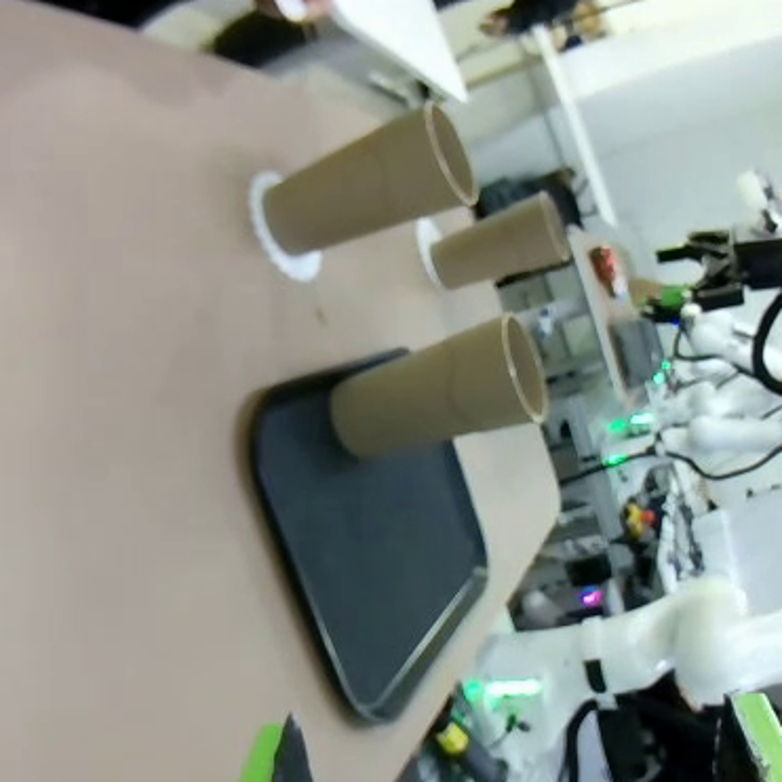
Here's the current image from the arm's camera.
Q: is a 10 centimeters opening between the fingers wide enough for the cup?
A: Yes.
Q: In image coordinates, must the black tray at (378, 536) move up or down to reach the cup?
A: Up.
